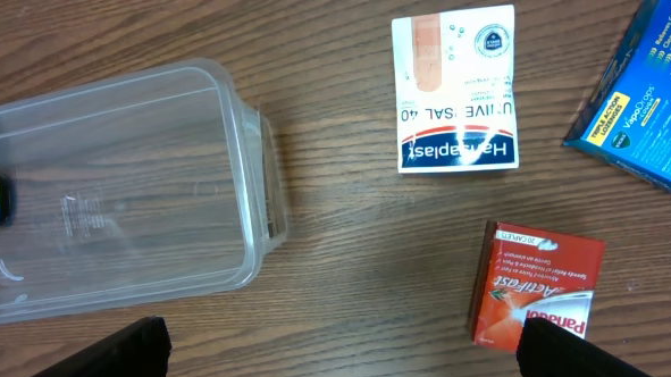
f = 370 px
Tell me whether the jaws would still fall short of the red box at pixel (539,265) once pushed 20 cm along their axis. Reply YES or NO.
NO.
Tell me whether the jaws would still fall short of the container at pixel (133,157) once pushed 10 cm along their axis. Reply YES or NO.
YES.
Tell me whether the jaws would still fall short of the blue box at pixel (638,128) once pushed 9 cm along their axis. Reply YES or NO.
YES.
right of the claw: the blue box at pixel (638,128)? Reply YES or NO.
YES.
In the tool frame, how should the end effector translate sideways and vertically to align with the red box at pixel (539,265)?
Right by 13.4 cm and down by 6.9 cm.
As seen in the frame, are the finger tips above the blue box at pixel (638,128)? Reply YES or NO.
NO.
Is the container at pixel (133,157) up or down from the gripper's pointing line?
Down.
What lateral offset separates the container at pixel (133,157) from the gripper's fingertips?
Left by 18.4 cm.
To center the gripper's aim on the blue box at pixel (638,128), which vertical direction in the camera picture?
Up.
